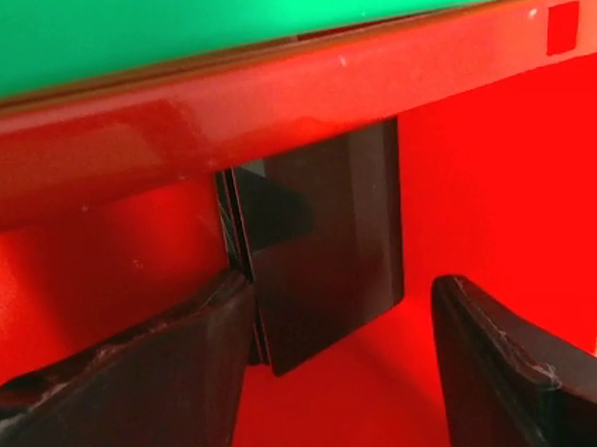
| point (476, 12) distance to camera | 67 mm |
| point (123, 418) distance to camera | 68 mm |
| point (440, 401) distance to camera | 160 mm |
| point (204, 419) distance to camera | 103 mm |
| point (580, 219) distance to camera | 111 mm |
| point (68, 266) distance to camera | 131 mm |
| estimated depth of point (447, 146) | 140 mm |
